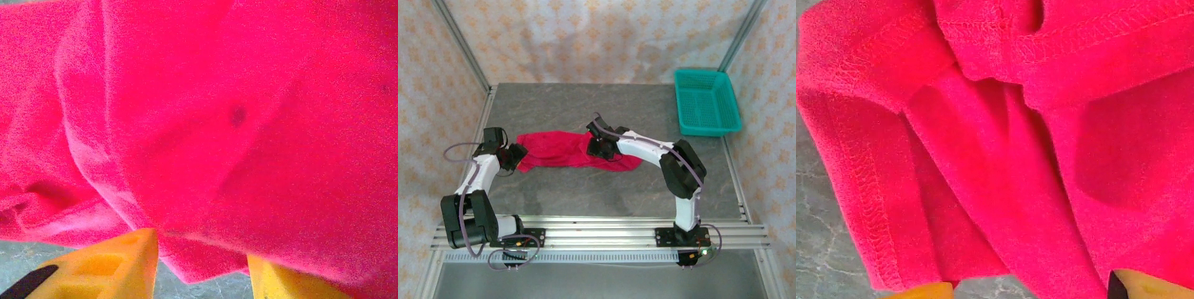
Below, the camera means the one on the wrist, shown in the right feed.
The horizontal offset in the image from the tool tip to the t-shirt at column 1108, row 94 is 2 cm to the right.
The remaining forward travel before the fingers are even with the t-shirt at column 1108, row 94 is 3 cm.
